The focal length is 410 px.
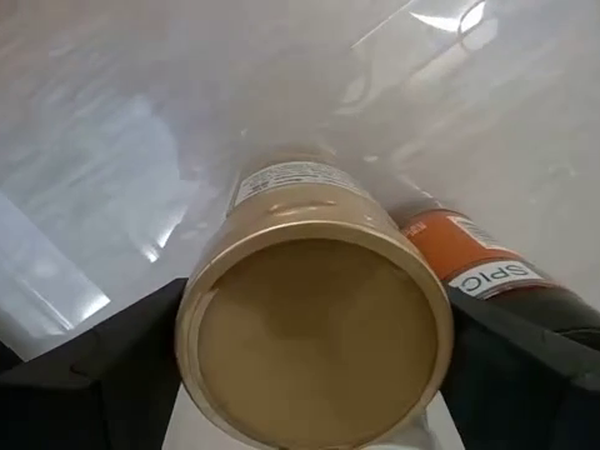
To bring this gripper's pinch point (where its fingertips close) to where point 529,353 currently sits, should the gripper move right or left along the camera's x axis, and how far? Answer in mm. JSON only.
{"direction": "right", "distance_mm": 36}

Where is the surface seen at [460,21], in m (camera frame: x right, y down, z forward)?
(0.065, -0.083, 0.169)

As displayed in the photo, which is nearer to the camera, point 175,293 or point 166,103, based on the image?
point 175,293

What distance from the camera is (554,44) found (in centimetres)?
17.5

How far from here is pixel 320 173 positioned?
4.89 inches

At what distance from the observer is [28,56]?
0.539ft

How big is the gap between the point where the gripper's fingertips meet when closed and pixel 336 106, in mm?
100

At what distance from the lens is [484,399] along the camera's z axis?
82 mm

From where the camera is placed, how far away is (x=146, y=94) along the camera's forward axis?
0.172 meters

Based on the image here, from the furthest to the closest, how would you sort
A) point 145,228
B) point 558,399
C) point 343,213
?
point 145,228 → point 343,213 → point 558,399

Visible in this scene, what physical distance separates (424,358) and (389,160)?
115 millimetres

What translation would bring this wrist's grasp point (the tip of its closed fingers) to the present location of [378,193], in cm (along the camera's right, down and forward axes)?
(3.4, -3.5, 8.3)

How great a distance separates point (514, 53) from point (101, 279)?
217 mm

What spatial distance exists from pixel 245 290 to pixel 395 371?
38mm

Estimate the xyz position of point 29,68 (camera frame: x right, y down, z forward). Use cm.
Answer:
(-11.7, -6.8, 16.6)

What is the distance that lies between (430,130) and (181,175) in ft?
0.374

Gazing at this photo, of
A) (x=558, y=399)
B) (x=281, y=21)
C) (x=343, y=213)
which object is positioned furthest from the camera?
(x=281, y=21)

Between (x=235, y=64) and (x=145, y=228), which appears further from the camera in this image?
(x=145, y=228)

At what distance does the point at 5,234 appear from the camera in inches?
7.50

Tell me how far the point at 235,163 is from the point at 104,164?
0.061m

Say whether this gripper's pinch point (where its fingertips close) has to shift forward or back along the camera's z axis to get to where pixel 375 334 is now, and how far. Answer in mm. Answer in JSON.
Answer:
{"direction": "back", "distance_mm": 22}

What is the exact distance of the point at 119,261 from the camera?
0.197 metres

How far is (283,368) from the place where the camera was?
3.49 inches

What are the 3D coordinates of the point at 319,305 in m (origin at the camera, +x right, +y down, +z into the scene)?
(0.004, 0.017, 0.085)

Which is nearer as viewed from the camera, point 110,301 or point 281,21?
point 281,21

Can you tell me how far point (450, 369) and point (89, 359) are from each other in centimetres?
7.4

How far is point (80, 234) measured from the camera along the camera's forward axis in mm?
192
